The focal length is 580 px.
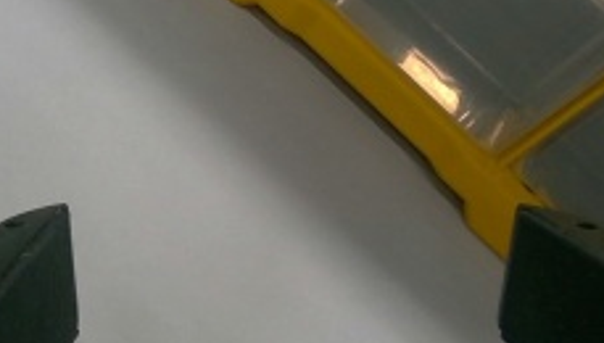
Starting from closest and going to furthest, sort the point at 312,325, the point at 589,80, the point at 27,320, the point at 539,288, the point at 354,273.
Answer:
the point at 27,320, the point at 539,288, the point at 312,325, the point at 354,273, the point at 589,80

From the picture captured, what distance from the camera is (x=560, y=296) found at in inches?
3.53

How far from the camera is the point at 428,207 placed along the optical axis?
254 millimetres

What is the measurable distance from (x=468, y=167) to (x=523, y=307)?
0.511 feet

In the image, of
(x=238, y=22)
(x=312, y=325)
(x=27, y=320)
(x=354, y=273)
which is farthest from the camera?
(x=238, y=22)

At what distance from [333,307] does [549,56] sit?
129 mm

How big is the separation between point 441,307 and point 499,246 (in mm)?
53

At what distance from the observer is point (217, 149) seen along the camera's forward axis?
20.1cm

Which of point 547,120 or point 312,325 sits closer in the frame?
point 312,325

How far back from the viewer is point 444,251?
241 millimetres

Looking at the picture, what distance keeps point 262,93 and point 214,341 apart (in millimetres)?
113

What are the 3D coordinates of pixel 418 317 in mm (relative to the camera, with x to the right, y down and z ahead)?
(41, 53, 208)

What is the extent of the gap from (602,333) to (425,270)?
0.481 ft

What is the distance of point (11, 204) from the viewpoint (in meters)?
0.145

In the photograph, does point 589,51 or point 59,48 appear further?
point 589,51

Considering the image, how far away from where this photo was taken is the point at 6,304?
0.067m

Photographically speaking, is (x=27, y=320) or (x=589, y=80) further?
(x=589, y=80)

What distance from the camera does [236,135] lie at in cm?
21.2

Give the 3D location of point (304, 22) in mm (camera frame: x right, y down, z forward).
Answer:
(0, -64, 253)

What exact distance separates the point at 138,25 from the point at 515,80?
0.150 meters

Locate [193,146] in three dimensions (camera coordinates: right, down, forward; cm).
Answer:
(-3.8, -0.9, 19.6)

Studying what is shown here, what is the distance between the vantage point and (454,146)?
248 millimetres

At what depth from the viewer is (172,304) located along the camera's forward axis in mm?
155
